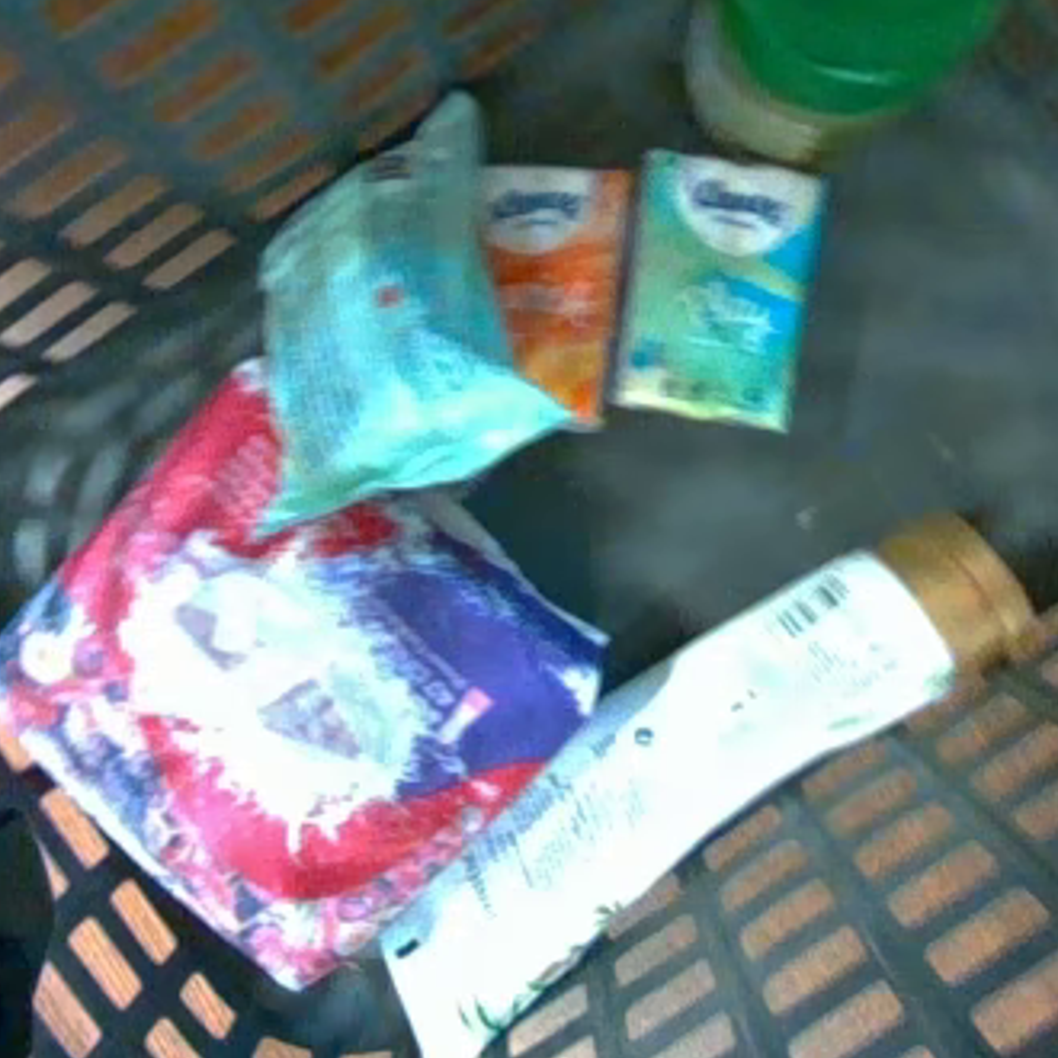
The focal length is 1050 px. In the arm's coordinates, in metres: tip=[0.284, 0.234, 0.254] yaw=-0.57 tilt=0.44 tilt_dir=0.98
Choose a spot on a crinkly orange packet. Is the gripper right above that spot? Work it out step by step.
Crinkly orange packet: at (553, 222)
Going straight down, the gripper lands at: (556, 608)
Offset right in the image ≈ -0.003 m
Offset up in the image ≈ 0.110 m
Image right, in the arm's axes = (cos(yaw), sin(yaw)) = (cos(-0.57), sin(-0.57)) = (0.842, -0.540)
Image up, in the arm's axes = (-sin(yaw), cos(yaw)) = (0.540, 0.842)
Move = offset right * image right + offset up * image up = -0.003 * (0.842, -0.540) + 0.110 * (0.540, 0.842) = (0.057, 0.094) m
Target = tip + move = (0.284, 0.234) + (0.057, 0.094) = (0.341, 0.328) m
Length of the move = sqrt(0.057^2 + 0.094^2) = 0.110 m
Lined up (within 0.02 m)? 0.110 >= 0.02, so no
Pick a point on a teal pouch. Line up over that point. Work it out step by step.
Teal pouch: at (405, 399)
Going straight down, the gripper lands at: (556, 608)
Offset right in the image ≈ -0.035 m
Offset up in the image ≈ 0.053 m
Image right, in the arm's axes = (cos(yaw), sin(yaw)) = (cos(-0.57), sin(-0.57)) = (0.842, -0.540)
Image up, in the arm's axes = (-sin(yaw), cos(yaw)) = (0.540, 0.842)
Move = offset right * image right + offset up * image up = -0.035 * (0.842, -0.540) + 0.053 * (0.540, 0.842) = (-0.001, 0.064) m
Target = tip + move = (0.284, 0.234) + (-0.001, 0.064) = (0.283, 0.298) m
Length of the move = sqrt((-0.001)^2 + 0.064^2) = 0.064 m
Already lined up (within 0.02 m)? 0.064 >= 0.02, so no
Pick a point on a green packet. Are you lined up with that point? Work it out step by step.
Green packet: at (732, 216)
Going straight down, the gripper lands at: (556, 608)
Offset right in the image ≈ 0.049 m
Offset up in the image ≈ 0.111 m
Image right, in the arm's axes = (cos(yaw), sin(yaw)) = (cos(-0.57), sin(-0.57)) = (0.842, -0.540)
Image up, in the arm's axes = (-sin(yaw), cos(yaw)) = (0.540, 0.842)
Move = offset right * image right + offset up * image up = 0.049 * (0.842, -0.540) + 0.111 * (0.540, 0.842) = (0.101, 0.067) m
Target = tip + move = (0.284, 0.234) + (0.101, 0.067) = (0.385, 0.301) m
Length of the move = sqrt(0.101^2 + 0.067^2) = 0.121 m
Lined up (within 0.02 m)? 0.121 >= 0.02, so no
